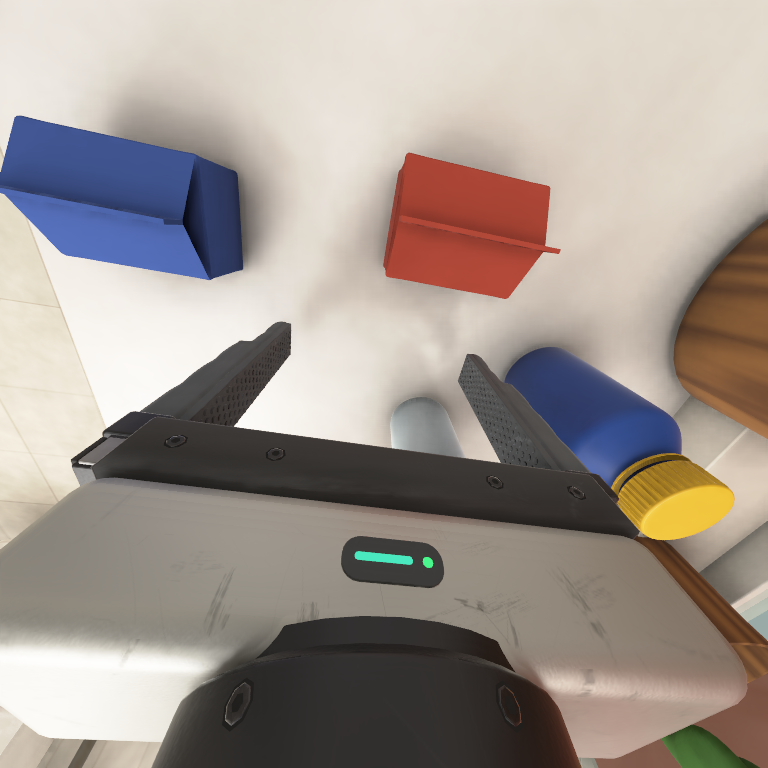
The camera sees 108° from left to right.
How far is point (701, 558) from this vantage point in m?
0.33

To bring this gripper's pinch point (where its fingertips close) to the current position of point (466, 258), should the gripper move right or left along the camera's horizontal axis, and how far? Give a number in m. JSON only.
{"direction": "right", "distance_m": 0.049}

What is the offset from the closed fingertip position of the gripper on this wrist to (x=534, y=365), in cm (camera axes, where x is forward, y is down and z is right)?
(1.8, 0.8, 12.6)

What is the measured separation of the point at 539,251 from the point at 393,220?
82 mm

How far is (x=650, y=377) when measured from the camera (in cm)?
26.3

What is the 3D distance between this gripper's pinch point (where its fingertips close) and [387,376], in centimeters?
4.9

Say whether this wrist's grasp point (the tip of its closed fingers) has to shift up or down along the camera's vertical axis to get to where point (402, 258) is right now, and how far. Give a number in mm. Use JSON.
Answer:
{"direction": "up", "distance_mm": 47}

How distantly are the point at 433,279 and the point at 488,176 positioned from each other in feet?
0.18

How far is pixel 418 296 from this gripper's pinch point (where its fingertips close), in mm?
57

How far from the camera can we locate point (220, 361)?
0.423 ft

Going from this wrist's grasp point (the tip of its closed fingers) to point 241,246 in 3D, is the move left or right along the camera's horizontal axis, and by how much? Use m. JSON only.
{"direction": "left", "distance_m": 0.097}

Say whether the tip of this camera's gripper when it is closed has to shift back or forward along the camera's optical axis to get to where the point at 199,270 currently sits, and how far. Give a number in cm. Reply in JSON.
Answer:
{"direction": "back", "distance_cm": 4.9}

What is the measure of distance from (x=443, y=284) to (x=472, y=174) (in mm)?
54

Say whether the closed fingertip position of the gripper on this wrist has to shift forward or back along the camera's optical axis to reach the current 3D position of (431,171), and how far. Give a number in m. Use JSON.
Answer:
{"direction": "back", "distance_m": 0.068}

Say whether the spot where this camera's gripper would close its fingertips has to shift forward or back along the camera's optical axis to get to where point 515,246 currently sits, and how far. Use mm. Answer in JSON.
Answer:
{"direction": "back", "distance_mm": 63}

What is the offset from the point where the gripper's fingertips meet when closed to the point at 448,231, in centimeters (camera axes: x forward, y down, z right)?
(-7.3, -5.1, 3.5)

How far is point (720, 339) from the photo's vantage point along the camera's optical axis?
0.20 m

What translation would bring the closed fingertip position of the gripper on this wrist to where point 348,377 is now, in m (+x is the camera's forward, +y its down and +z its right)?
(0.045, 0.017, -0.028)

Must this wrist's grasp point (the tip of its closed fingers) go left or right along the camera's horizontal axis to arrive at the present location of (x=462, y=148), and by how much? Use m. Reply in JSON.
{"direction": "right", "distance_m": 0.053}

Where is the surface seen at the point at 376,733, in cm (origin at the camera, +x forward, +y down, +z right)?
(2.8, 3.6, -0.1)
